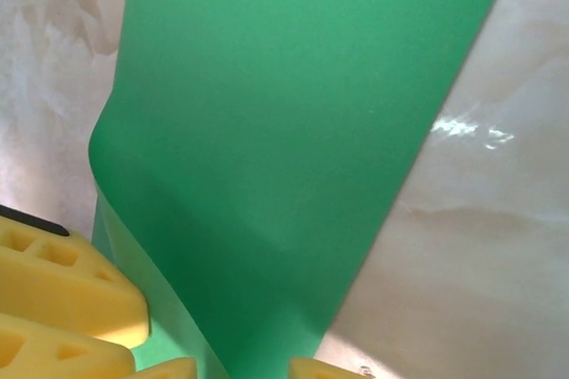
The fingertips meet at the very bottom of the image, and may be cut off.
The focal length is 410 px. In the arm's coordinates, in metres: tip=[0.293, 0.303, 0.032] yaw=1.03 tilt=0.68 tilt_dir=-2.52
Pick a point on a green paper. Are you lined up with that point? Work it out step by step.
Green paper: pixel (278, 93)
Going straight down, the gripper lands at: (291, 339)
Gap right in the picture ≈ -0.004 m
Gap up in the picture ≈ 0.064 m
Picture right, in the arm's axes = (cos(yaw), sin(yaw)) = (cos(1.03), sin(1.03)) = (0.515, 0.857)
Picture up, in the arm's axes = (-sin(yaw), cos(yaw)) = (-0.857, 0.515)
Move = gap right * picture right + gap up * picture up = -0.004 * (0.515, 0.857) + 0.064 * (-0.857, 0.515) = (-0.057, 0.030) m
New position = tip + move = (0.293, 0.303) + (-0.057, 0.030) = (0.236, 0.333) m
Distance to move = sqrt((-0.057)^2 + 0.030^2) = 0.064 m
Lined up (within 0.02 m)? 0.064 >= 0.02, so no
